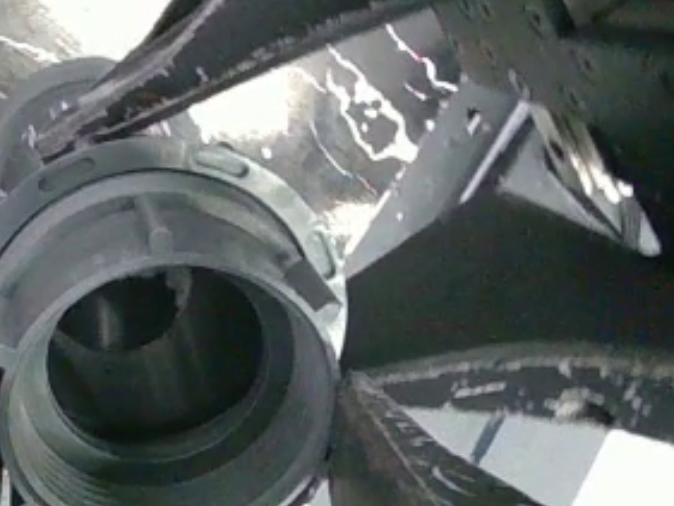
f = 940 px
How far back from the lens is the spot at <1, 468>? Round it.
5 in

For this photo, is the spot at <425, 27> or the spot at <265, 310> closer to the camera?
the spot at <265, 310>

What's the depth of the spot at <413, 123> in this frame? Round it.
16 in

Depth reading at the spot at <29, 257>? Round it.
5 in

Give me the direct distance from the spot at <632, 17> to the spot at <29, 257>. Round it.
4 in

